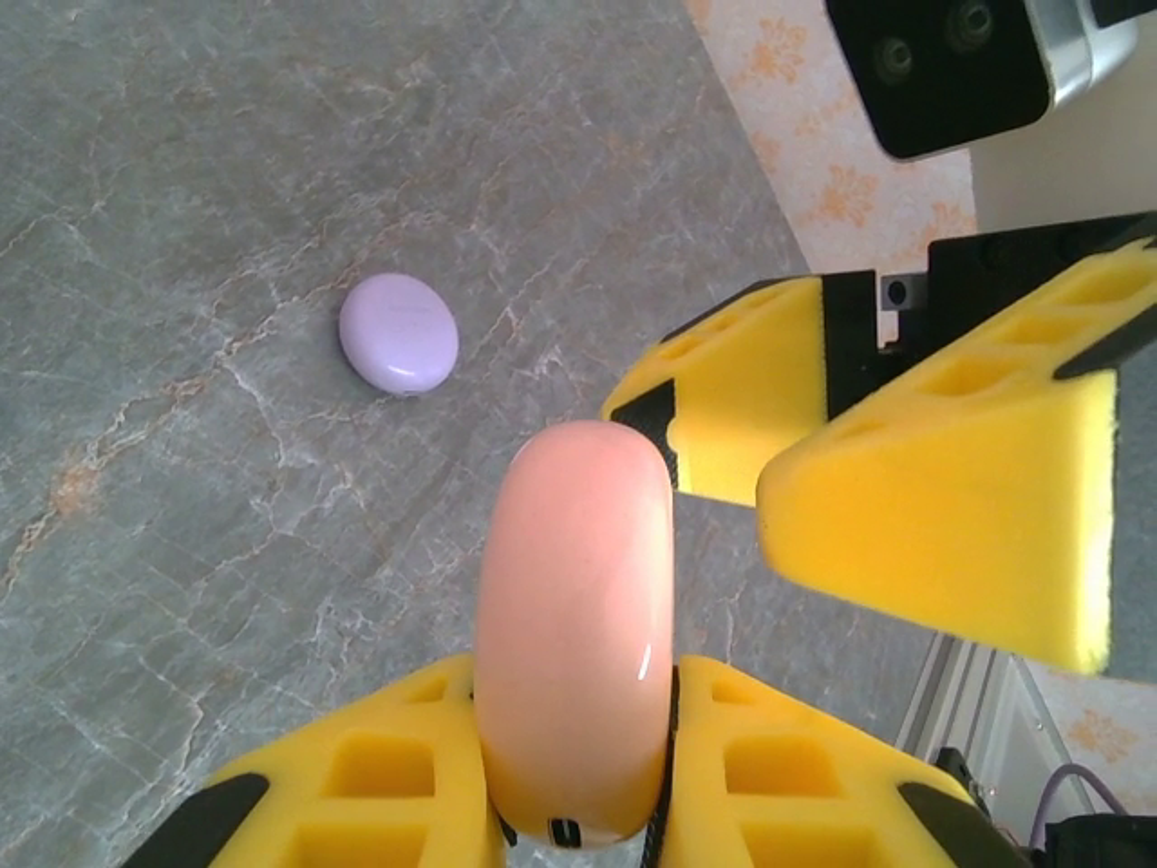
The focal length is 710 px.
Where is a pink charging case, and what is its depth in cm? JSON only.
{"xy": [575, 615], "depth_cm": 6.5}
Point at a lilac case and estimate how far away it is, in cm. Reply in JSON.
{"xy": [398, 333], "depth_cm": 27.4}
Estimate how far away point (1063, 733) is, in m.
0.689
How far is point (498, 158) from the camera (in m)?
0.374
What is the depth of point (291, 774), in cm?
6.4
